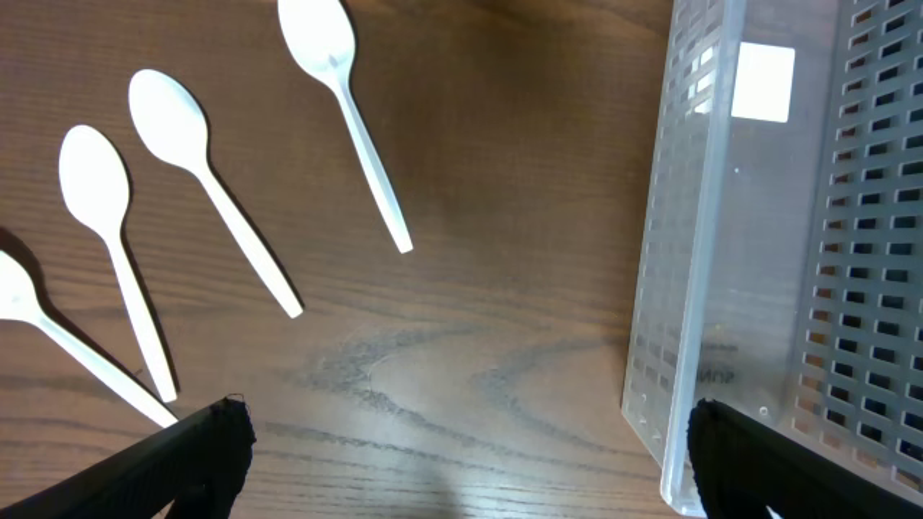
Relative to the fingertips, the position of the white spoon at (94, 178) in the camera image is higher.
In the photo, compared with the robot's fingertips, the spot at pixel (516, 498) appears lower.
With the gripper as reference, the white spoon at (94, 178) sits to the left.
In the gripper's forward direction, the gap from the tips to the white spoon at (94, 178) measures 0.192m.
